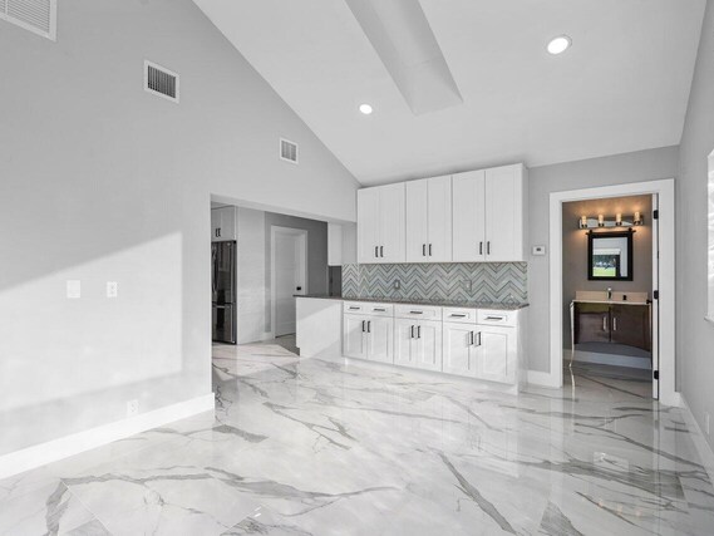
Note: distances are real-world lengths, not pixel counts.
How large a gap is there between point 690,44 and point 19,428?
17.2 feet

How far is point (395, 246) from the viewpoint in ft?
17.5

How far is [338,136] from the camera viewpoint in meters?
4.83

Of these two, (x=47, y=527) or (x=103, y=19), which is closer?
(x=47, y=527)

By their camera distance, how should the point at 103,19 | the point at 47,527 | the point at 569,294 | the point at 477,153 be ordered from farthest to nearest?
the point at 569,294 → the point at 477,153 → the point at 103,19 → the point at 47,527

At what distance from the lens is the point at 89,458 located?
263 centimetres

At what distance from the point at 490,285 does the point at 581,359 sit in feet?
6.32

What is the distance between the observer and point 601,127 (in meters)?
3.89

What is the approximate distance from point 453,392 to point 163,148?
3535mm

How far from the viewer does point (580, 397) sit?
13.3ft

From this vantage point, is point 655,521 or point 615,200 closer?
point 655,521

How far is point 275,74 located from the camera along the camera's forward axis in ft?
13.3

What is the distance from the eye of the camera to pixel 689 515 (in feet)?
6.95

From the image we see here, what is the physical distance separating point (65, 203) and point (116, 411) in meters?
1.53

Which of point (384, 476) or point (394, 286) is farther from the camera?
point (394, 286)

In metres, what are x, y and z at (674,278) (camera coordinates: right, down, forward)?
(2.95, 0.09, 3.89)

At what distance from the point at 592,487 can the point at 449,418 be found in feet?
3.98

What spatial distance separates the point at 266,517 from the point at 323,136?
4.05m

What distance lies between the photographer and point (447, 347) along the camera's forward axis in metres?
4.53

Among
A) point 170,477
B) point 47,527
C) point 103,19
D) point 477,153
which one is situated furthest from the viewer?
point 477,153

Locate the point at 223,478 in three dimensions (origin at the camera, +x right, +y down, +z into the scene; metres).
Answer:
(-0.80, 1.26, 2.38)

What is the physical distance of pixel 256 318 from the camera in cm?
702

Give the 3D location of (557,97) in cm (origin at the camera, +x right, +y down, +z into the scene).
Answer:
(177, -151, 365)
